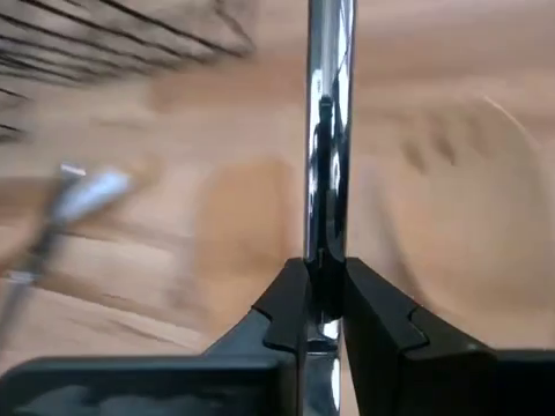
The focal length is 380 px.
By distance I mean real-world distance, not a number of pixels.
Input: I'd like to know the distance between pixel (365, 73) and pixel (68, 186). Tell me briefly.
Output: Straight line: 23.9 cm.
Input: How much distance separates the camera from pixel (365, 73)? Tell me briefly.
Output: Approximately 17.9 cm.
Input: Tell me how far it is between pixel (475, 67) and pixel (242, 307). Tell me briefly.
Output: That's roughly 16.2 cm.
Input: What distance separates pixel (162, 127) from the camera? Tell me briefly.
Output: Depth: 24.8 cm.
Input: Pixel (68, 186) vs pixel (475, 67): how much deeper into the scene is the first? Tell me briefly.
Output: Pixel (68, 186) sits 14.0 cm further back.
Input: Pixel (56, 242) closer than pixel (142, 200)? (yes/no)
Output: No
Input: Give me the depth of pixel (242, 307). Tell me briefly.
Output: The camera is 20.6 cm from pixel (242, 307).
